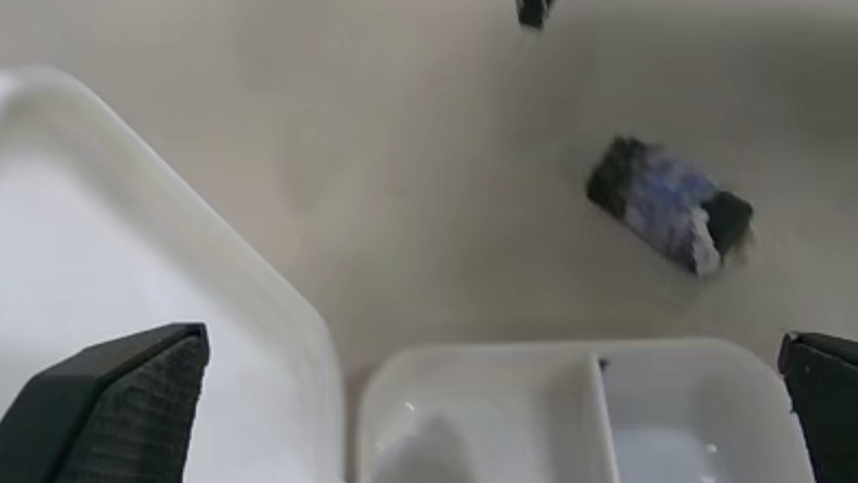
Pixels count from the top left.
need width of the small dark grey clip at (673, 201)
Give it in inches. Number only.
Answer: 0.9
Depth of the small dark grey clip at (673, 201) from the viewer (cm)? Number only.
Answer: 20.7
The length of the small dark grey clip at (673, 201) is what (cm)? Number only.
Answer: 4.0
